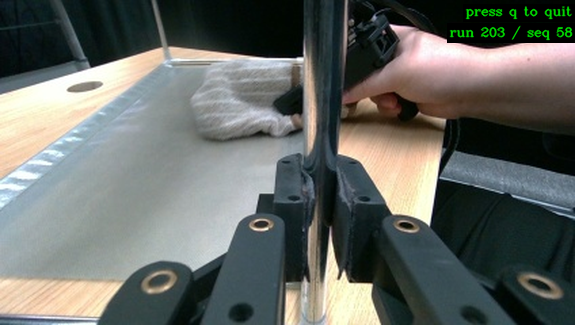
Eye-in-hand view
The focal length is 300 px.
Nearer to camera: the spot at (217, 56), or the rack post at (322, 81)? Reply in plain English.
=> Comparing how far the spot at (217, 56) and the rack post at (322, 81) are from the camera, the nearer is the rack post at (322, 81).
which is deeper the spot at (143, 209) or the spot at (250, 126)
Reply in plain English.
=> Comparing the spot at (143, 209) with the spot at (250, 126), the object at greater depth is the spot at (250, 126).
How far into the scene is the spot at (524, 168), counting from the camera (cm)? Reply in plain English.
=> The depth of the spot at (524, 168) is 126.1 cm.
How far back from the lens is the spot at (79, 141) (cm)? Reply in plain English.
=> The photo places the spot at (79, 141) at a depth of 31.9 cm.
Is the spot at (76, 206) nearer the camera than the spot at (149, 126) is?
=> yes
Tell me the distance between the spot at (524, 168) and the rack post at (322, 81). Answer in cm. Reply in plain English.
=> Taking depth into account, the spot at (524, 168) and the rack post at (322, 81) are 155.7 cm apart.
